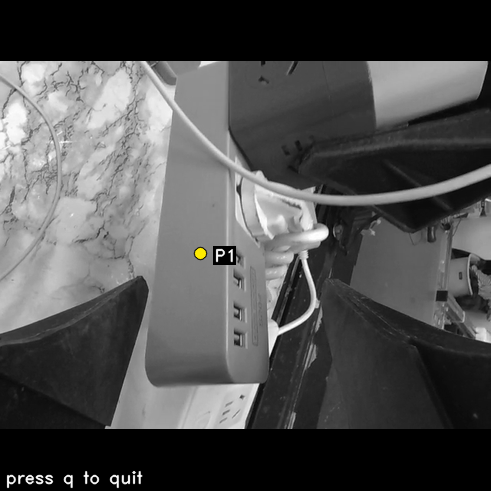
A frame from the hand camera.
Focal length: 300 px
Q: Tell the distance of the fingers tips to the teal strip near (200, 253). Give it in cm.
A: 4.4cm
